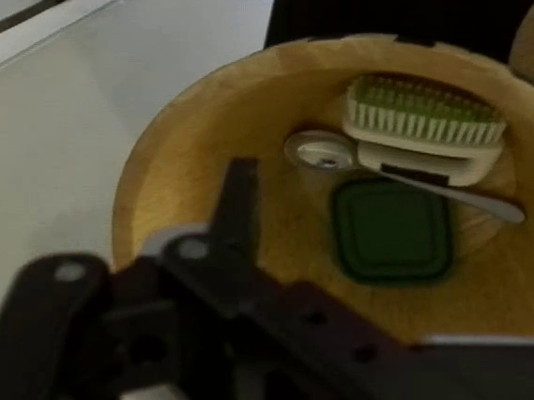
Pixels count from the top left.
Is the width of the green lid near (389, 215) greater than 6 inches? no
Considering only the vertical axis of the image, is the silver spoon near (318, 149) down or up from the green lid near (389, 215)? up
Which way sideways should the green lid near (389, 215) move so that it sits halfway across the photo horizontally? left
